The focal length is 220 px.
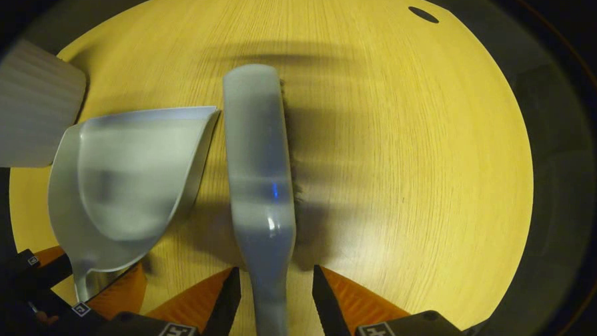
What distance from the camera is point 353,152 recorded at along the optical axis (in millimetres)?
145

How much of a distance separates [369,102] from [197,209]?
6.08 inches

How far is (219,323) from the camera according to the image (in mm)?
65

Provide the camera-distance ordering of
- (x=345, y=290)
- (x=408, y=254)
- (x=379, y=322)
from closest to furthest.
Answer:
(x=379, y=322)
(x=345, y=290)
(x=408, y=254)

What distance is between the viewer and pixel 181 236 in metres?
0.133

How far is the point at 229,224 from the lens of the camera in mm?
137

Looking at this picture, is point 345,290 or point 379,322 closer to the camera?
point 379,322

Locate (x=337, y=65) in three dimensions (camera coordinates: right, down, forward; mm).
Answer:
(33, -94, 151)

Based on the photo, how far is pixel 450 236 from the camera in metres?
0.143

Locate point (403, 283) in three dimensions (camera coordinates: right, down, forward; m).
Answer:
(0.092, 0.103, 0.137)

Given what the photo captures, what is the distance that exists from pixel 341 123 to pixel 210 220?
0.121 m

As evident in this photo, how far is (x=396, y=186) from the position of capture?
145 mm

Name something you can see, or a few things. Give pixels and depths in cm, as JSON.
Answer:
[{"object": "small broom", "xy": [259, 168], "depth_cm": 10.6}]

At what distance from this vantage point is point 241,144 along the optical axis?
0.107 m

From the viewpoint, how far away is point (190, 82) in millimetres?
143

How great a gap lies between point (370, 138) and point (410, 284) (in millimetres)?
140

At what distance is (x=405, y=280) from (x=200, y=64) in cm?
26.3

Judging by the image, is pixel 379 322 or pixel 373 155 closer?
pixel 379 322
